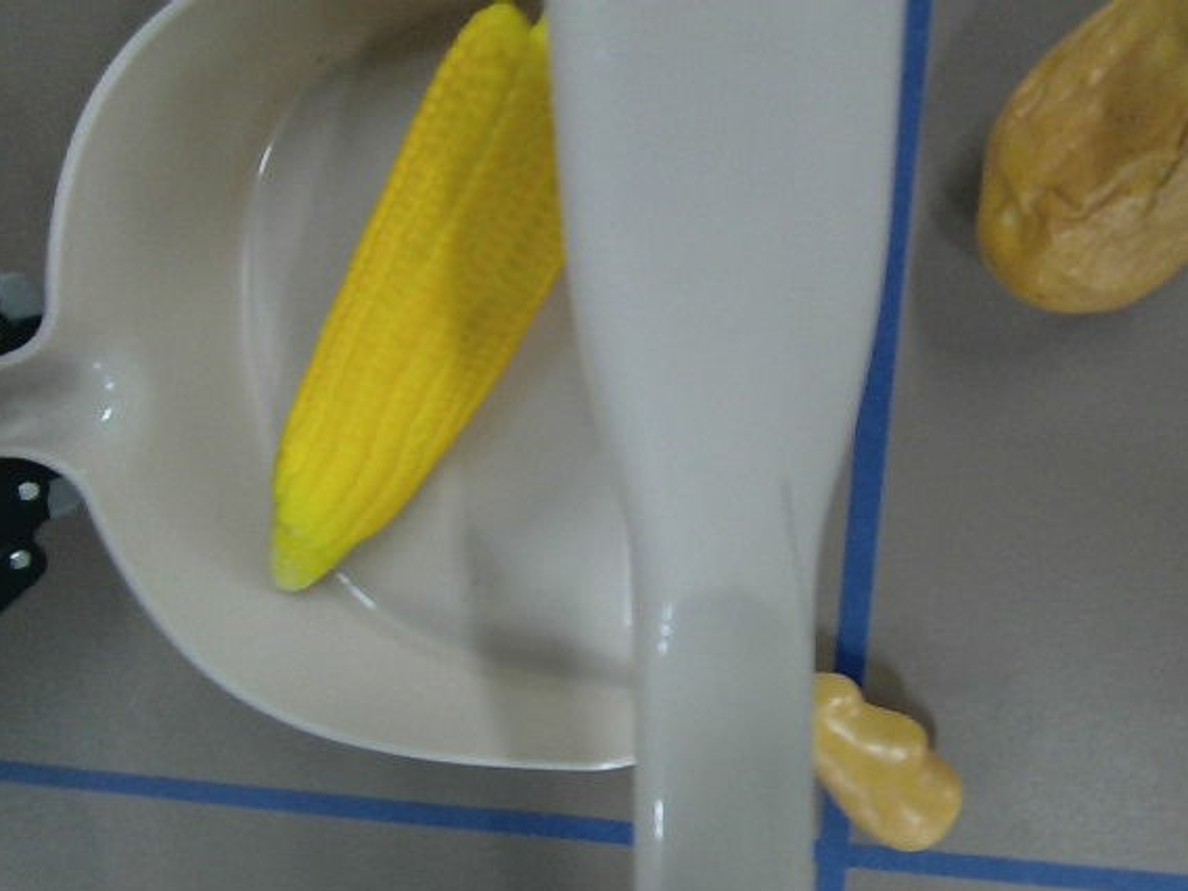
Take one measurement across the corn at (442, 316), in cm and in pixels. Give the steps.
Actual size ~ 4.7 cm
Edge pixels: (349, 274), (513, 348)
Size in pixels = sqrt((513 - 349)**2 + (348 - 274)**2) = 180 px
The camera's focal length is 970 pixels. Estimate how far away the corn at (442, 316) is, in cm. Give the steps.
Depth = focal length * actual size / size in pixels = 970 * 4.7 / 180 = 25.3 cm
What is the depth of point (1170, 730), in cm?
31.5
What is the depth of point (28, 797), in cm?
40.1
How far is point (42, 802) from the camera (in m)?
0.40
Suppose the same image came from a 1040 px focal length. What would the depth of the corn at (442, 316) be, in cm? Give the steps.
Depth = focal length * actual size / size in pixels = 1040 * 4.7 / 180 = 27.2 cm
